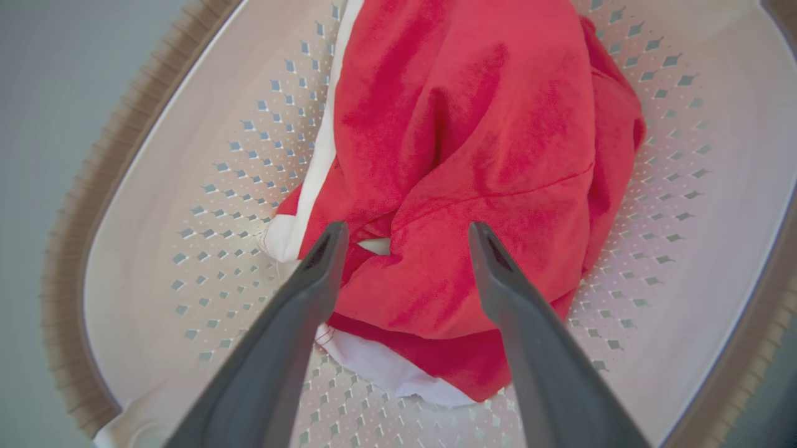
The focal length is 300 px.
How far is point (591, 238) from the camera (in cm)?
16.4
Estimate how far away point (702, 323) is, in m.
0.114
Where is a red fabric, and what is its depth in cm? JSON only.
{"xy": [490, 125], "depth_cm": 13.3}
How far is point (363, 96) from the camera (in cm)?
16.1
